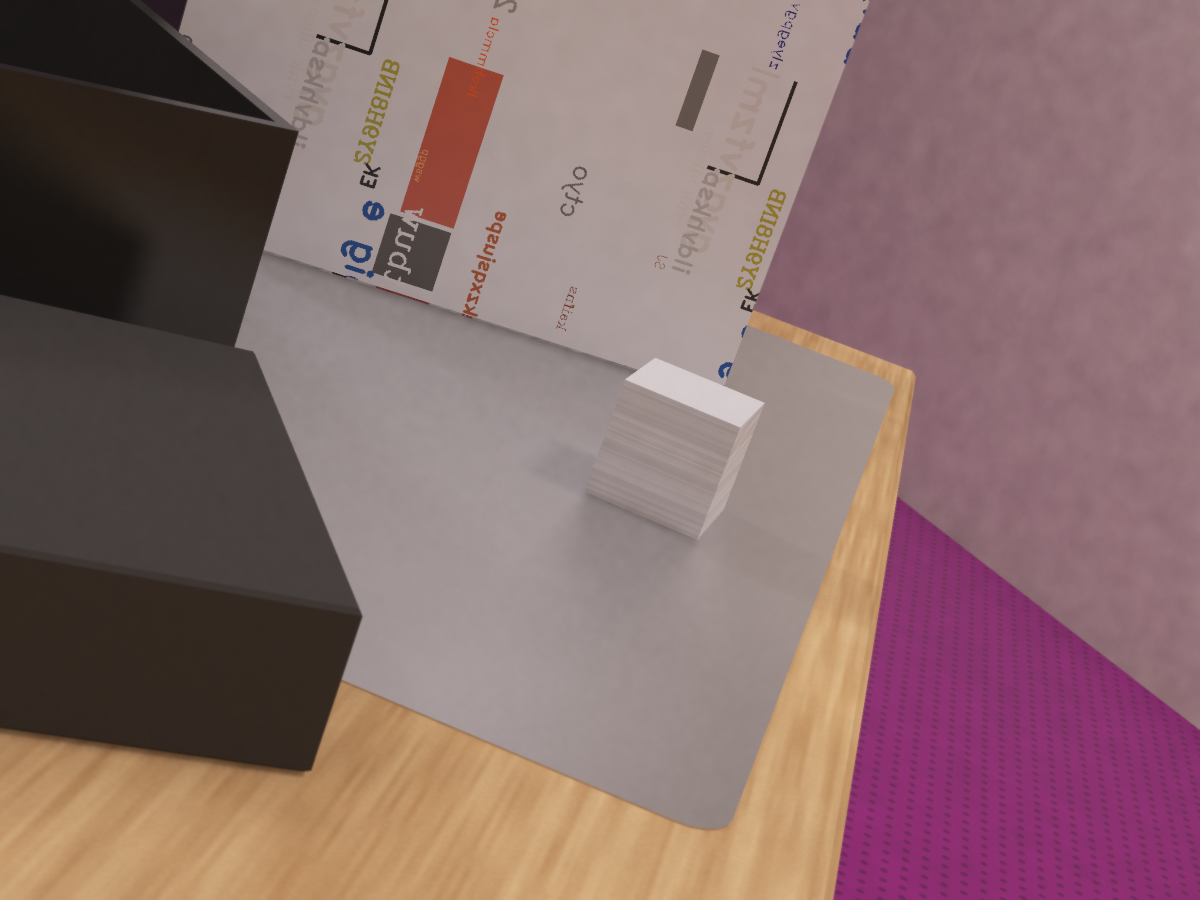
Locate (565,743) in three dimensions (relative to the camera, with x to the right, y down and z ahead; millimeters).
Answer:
(-6, 51, 361)

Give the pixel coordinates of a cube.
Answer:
[674, 447]

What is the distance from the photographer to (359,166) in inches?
22.77

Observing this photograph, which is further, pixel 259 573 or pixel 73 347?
pixel 73 347

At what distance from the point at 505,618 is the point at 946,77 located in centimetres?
366.2

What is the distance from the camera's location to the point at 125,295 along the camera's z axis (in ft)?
1.40

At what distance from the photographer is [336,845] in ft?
1.00

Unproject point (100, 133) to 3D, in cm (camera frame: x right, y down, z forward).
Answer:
(-9.7, -6.2, 40.8)

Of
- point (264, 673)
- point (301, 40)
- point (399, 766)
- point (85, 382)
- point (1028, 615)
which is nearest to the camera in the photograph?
point (264, 673)

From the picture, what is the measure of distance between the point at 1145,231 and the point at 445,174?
3061 millimetres

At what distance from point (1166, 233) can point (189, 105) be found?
319.9cm

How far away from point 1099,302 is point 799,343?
295.0 centimetres

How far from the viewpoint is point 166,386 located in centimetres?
37.4

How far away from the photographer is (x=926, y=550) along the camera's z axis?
11.988 ft

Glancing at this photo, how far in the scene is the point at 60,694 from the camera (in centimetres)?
30.3

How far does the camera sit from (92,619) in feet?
0.98

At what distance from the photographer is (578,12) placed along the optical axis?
1.859ft

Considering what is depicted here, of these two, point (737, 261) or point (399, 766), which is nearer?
point (399, 766)
